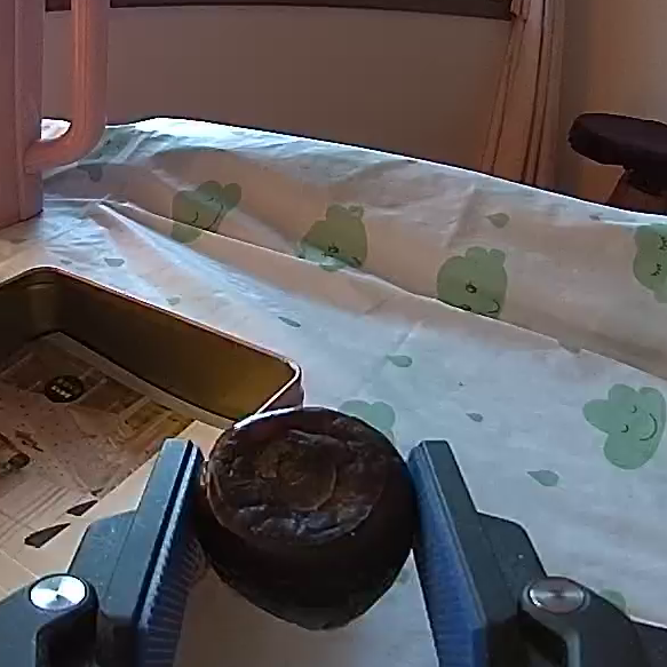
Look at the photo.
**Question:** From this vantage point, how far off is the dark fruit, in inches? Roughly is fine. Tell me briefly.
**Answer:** Close to 4 inches.

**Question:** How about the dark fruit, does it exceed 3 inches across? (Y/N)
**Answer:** N.

